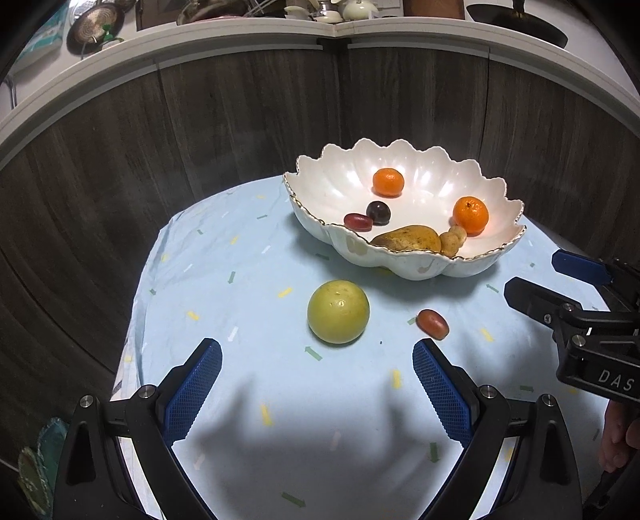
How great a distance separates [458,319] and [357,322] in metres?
0.101

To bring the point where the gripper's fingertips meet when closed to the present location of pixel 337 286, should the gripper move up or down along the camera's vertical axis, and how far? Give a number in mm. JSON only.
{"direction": "up", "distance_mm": 24}

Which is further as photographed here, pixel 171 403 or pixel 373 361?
pixel 373 361

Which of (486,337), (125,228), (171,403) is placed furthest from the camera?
(125,228)

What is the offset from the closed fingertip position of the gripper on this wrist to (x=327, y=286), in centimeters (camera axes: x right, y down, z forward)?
(0.7, -2.4, 4.8)

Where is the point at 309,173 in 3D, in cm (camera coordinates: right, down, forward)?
(-1.1, -12.6, 30.0)

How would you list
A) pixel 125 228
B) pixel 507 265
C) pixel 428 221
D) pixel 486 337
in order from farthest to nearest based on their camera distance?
1. pixel 125 228
2. pixel 428 221
3. pixel 507 265
4. pixel 486 337

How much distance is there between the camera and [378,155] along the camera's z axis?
0.347m

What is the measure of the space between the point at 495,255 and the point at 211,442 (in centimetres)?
24.7

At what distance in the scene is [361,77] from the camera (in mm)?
456

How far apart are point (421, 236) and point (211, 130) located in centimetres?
40.6

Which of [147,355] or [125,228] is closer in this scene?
[147,355]

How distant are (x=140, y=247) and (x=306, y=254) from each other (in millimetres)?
339

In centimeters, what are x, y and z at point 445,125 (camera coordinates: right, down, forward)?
(27.3, -31.2, 40.4)

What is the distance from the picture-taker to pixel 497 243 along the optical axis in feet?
0.671

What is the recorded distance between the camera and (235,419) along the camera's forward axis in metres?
0.143

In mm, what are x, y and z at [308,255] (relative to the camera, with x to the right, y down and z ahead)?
(-9, -17, 262)

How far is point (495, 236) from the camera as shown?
220 millimetres

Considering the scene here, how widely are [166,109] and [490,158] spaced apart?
616 millimetres

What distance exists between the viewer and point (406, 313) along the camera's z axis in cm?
20.0

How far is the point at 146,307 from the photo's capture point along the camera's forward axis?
0.213 m

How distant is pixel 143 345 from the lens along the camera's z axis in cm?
18.3

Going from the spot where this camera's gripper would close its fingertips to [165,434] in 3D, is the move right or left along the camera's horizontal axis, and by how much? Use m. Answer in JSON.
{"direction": "left", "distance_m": 0.047}

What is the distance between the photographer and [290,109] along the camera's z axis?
1.531 feet

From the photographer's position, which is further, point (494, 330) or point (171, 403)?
point (494, 330)

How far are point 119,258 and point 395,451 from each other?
1.615 feet

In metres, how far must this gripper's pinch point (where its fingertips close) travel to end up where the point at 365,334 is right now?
0.073
